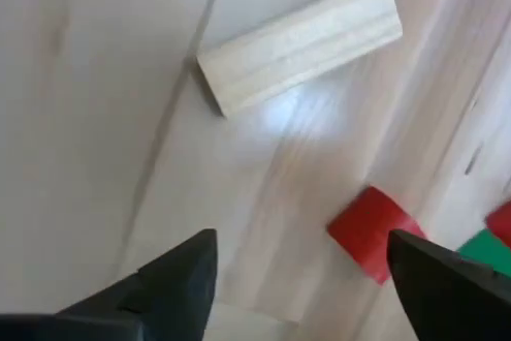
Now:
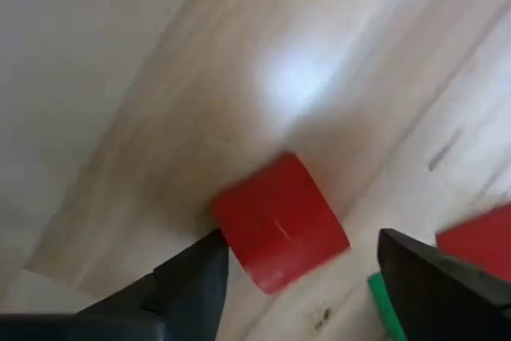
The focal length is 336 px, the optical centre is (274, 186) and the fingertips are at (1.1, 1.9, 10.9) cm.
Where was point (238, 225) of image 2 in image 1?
[348, 238]
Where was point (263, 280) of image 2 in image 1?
[376, 274]
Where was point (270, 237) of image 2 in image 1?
[371, 243]
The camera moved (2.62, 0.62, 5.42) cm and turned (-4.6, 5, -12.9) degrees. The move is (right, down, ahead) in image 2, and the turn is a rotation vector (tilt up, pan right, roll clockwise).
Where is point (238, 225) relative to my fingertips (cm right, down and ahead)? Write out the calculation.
Match in image 1: (348, 238)
Lens distortion: small
Corrected for the turn = (348, 238) rotated by (4.6, -5, 12.9) degrees = (307, 222)
Disparity in x = 307 - 238 = 69 px
Pixels from centre = 307 - 274 = 33 px
Depth = (focal length * move right - pixels from centre * move ahead) / disparity = (336 * 2.62 - 33 * 5.42) / 69 = (880.32 - 178.86) / 69 = 701.46 / 69 = 10.2 cm
Right of the camera = (x - centre x) * depth / focal length = (238 - 274) * 10.2 / 336 = -1.1 cm
Down from the camera = (y - centre y) * depth / focal length = (225 - 186) * 10.2 / 336 = 1.2 cm
Offset = (right, down, depth) - fingertips = (-1.1, 1.2, 10.2) - (1.1, 1.9, 10.9) = (-2.2, -0.7, -0.7) cm
If I closed now, would that point be between the fingertips? maybe
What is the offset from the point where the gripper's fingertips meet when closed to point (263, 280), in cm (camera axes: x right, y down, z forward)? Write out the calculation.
Match in image 1: (376, 274)
Lens distortion: small
Corrected for the turn = (376, 274) rotated by (4.6, -5, 12.9) degrees = (325, 261)
Disparity in x = 325 - 263 = 62 px
Pixels from centre = 325 - 274 = 51 px
Depth = (focal length * move right - pixels from centre * move ahead) / disparity = (336 * 2.62 - 51 * 5.42) / 62 = (880.32 - 276.42) / 62 = 603.9 / 62 = 9.7 cm
Right of the camera = (x - centre x) * depth / focal length = (263 - 274) * 9.7 / 336 = -0.3 cm
Down from the camera = (y - centre y) * depth / focal length = (280 - 186) * 9.7 / 336 = 2.7 cm
Offset = (right, down, depth) - fingertips = (-0.3, 2.7, 9.7) - (1.1, 1.9, 10.9) = (-1.4, 0.8, -1.2) cm
If I closed now, would that point be between the fingertips? yes
